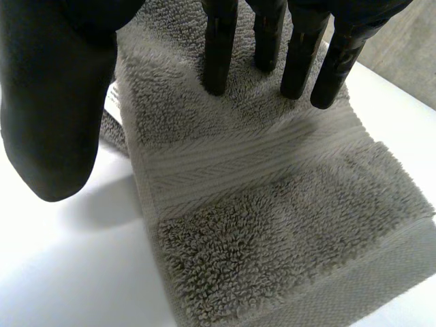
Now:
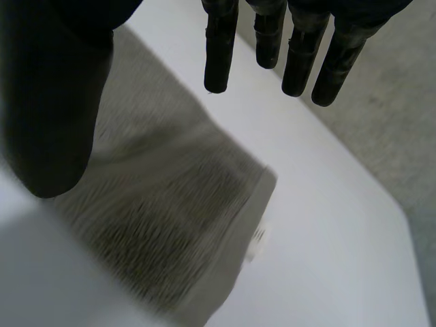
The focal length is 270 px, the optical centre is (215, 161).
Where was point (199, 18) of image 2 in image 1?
[371, 85]
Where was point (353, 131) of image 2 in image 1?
out of view
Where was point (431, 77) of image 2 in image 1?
out of view
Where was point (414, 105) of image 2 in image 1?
out of view
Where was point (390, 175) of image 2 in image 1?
out of view
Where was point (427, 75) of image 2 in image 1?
out of view
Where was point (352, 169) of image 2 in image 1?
out of view
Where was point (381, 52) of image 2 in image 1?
out of view
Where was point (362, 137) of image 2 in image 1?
out of view
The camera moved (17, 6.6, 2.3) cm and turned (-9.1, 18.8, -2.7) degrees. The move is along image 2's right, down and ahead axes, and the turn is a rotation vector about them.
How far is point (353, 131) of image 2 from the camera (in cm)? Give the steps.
In image 1: out of view, so can't triangulate
Estimated depth ≈ 59.1 cm
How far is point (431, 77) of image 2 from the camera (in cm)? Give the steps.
In image 1: out of view, so can't triangulate
Estimated depth ≈ 49.5 cm
